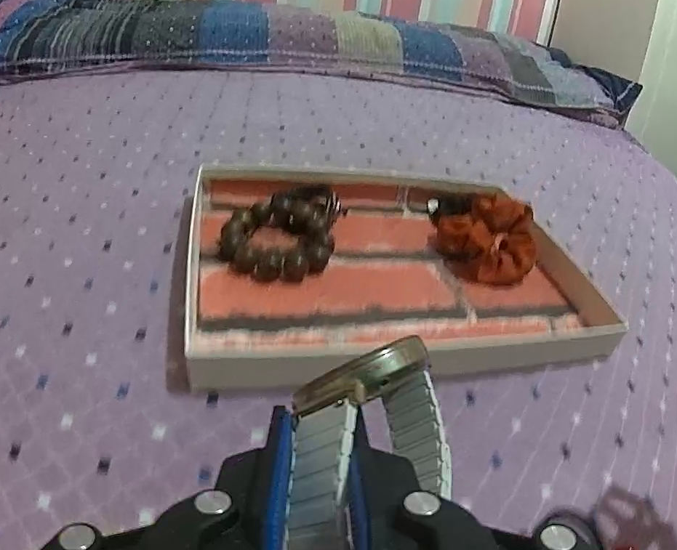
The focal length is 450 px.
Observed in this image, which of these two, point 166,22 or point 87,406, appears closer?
point 87,406

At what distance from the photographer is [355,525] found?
2.84 inches

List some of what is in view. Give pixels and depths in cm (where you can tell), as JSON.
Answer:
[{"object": "orange-red scrunchie", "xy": [488, 250], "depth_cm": 36.8}, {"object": "patchwork pillow", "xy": [241, 33], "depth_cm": 92.2}, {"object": "shallow white tray", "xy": [590, 324]}, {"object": "purple bed", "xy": [24, 259], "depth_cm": 30.9}, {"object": "wristwatch", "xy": [364, 389], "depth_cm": 11.3}]

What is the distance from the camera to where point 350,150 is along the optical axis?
1.884ft

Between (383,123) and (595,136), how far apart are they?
0.702 meters

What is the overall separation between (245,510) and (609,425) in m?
0.291

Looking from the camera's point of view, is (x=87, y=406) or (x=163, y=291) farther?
(x=163, y=291)

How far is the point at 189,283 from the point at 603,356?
1.070 ft

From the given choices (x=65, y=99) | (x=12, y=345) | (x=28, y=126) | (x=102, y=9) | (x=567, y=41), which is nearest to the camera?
(x=12, y=345)

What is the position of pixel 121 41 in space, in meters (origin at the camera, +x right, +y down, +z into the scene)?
(-0.503, -0.565, 0.867)

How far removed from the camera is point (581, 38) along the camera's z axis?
4.479 feet

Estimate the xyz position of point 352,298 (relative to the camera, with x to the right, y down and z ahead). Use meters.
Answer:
(0.010, 0.017, 0.333)

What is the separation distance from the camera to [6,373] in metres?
0.218

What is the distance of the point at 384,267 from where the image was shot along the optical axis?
14.72 inches

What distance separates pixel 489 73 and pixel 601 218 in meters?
0.684

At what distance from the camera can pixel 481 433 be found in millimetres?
247

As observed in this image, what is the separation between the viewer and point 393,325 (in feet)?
1.039

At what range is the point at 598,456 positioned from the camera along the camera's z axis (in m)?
0.239
